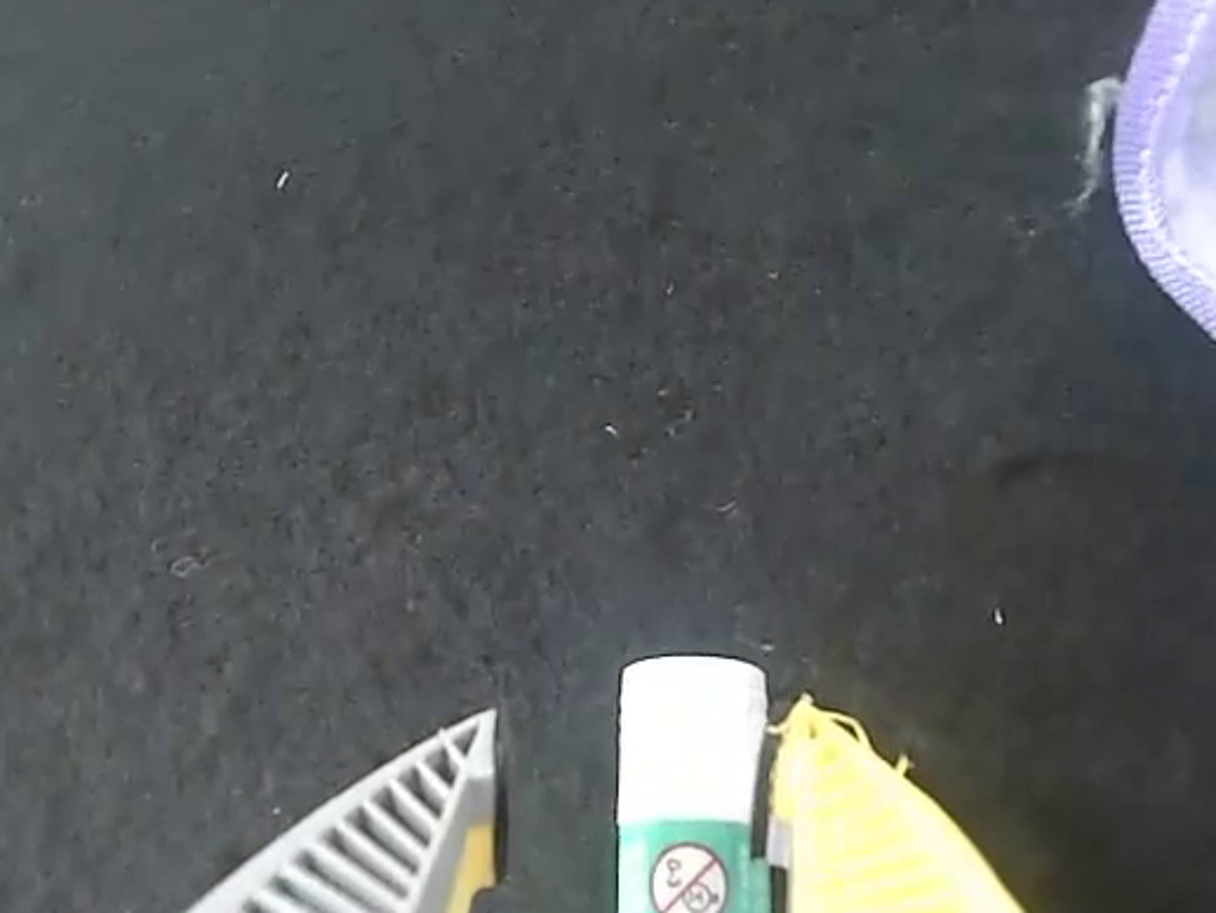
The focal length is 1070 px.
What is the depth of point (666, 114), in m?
0.209
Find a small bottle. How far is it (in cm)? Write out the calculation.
Location: (692, 885)
Edges: (619, 877), (767, 877)
Apparent size = 767 - 619 = 148 px
Physical size ~ 1.9 cm
Depth = focal length * physical size / apparent size = 1070 * 1.9 / 148 = 13.7 cm
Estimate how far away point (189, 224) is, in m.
0.244
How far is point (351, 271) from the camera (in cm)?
22.3
